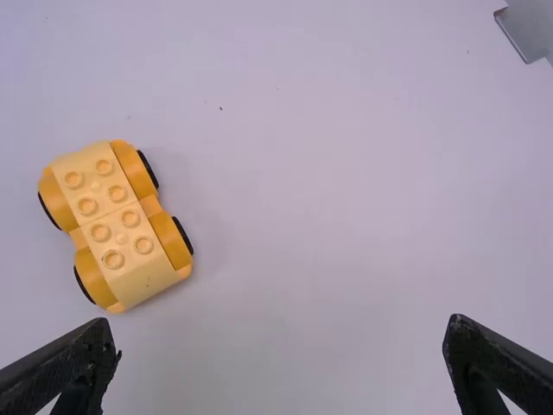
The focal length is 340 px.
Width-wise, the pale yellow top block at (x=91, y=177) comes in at 3.1 centimeters.
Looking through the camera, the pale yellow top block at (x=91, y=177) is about 17.8 centimeters away.
